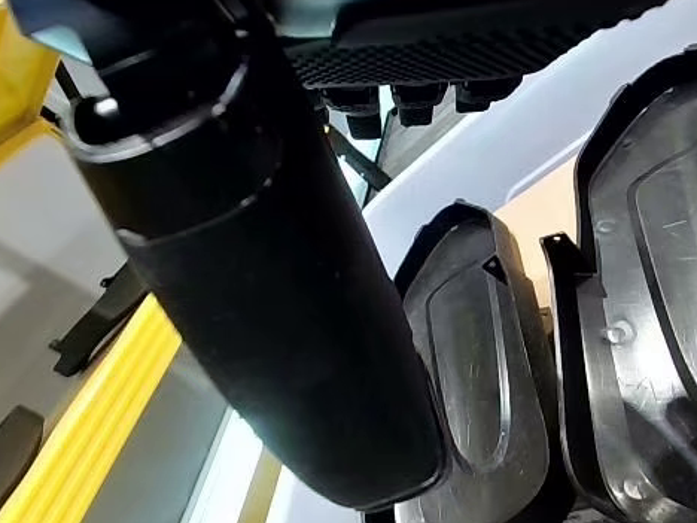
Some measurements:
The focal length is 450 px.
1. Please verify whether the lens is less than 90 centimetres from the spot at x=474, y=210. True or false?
true
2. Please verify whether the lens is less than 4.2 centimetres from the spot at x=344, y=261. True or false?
false
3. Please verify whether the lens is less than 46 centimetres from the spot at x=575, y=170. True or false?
true
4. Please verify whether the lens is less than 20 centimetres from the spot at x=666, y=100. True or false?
false
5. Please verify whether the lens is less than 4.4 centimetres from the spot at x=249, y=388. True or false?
false
